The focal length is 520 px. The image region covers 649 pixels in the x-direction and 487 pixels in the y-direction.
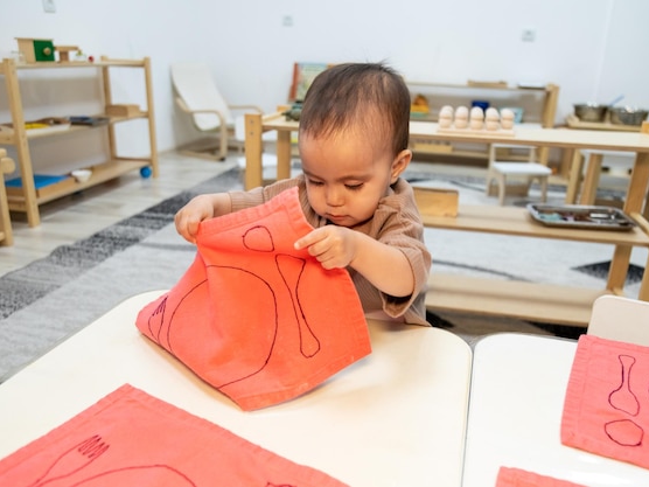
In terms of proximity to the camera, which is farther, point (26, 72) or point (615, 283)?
point (26, 72)

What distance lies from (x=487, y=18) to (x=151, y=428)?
4891 mm

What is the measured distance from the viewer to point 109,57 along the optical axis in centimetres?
393

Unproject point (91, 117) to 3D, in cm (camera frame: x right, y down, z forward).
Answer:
(-154, -83, 348)

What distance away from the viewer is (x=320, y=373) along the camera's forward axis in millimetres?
645

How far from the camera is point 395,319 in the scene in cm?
85

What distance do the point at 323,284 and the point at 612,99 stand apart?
190 inches

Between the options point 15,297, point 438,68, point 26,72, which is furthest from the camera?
point 438,68

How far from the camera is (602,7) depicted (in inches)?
173

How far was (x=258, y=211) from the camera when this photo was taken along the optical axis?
2.19 feet

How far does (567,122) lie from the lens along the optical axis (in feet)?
14.6

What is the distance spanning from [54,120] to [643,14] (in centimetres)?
458

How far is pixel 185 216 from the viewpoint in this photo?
0.77 meters

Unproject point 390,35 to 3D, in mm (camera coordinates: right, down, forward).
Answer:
(611, -1924, 4857)

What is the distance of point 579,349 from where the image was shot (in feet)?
2.37

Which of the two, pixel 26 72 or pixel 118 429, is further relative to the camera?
pixel 26 72

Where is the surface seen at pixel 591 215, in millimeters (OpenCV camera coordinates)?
(1060, -111, 2081)

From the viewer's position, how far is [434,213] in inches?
81.0

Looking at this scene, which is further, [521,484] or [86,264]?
[86,264]

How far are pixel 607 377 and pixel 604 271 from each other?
210 centimetres

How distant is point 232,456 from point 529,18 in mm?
4923

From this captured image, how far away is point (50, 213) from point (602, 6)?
4.53 m

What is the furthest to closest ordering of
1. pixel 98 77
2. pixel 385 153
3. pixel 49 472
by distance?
pixel 98 77 > pixel 385 153 > pixel 49 472
